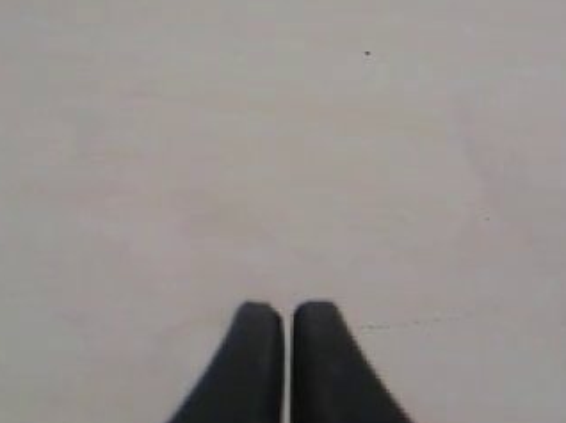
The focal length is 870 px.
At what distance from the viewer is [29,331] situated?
33.1cm

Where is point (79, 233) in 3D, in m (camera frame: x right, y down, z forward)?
(-0.085, 0.009, 0.373)

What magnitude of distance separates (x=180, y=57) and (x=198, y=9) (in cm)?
6.2

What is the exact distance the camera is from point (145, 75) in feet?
1.554

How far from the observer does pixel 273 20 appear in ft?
1.777

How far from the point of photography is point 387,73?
50.6 cm

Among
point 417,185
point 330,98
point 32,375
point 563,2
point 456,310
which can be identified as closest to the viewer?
point 32,375

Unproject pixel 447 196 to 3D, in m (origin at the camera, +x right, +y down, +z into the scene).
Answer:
(0.079, -0.007, 0.422)

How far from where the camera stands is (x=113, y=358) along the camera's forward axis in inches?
12.82

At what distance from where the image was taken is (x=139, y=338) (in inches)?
13.15

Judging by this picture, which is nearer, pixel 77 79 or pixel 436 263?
pixel 436 263

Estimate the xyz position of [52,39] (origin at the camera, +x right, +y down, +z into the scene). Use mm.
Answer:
(-130, -97, 492)

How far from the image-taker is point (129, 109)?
17.60 inches

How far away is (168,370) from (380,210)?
0.133m

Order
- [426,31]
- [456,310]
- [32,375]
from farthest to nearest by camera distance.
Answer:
[426,31] > [456,310] > [32,375]

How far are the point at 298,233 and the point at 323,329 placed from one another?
281 mm

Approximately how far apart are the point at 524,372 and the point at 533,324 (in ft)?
0.090

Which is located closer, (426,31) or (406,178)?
(406,178)

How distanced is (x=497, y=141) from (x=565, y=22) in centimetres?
17.3

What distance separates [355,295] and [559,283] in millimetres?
93

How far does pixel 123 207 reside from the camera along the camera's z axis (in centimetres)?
38.9

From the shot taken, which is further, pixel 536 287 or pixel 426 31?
pixel 426 31

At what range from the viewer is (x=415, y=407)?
0.325 metres
